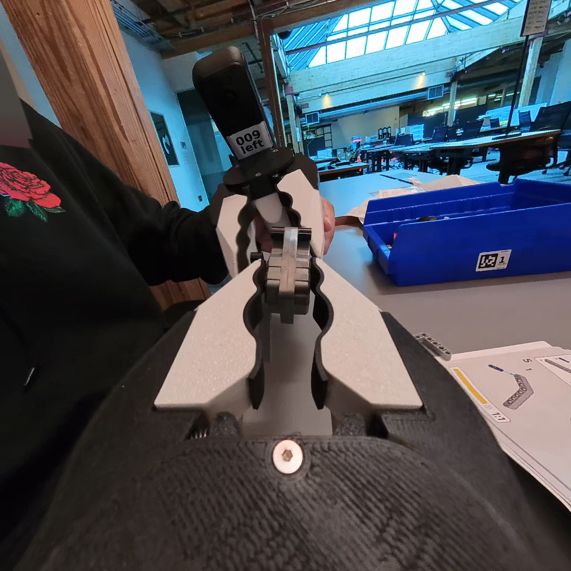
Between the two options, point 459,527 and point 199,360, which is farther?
point 199,360

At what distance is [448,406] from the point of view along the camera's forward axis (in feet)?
0.206

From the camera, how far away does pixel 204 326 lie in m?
0.086

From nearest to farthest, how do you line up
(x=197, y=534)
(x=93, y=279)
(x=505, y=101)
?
(x=197, y=534) → (x=93, y=279) → (x=505, y=101)

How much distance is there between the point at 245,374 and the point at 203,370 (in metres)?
0.012

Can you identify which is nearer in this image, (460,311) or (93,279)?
(93,279)

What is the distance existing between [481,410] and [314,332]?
179 mm

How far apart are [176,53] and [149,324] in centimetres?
573.4

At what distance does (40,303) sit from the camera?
0.213 meters

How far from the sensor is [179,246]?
39.0 centimetres

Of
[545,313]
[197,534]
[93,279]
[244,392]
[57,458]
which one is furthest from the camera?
[545,313]

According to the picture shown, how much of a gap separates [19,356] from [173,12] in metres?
5.467

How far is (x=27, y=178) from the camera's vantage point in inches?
9.50

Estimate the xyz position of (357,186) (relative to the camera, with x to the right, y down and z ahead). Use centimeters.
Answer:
(38.0, -52.4, 130.6)

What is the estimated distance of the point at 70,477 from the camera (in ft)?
0.165

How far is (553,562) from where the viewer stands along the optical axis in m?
0.129

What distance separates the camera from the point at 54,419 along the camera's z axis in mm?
191

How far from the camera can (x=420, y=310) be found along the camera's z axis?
0.331 m

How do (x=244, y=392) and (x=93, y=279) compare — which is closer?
(x=244, y=392)

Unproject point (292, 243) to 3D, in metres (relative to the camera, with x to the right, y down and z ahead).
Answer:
(0.004, -0.024, 0.140)

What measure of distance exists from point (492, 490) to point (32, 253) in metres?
0.317

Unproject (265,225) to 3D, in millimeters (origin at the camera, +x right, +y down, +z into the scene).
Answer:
(-20, -61, 250)

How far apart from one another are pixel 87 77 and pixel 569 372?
3.347 ft
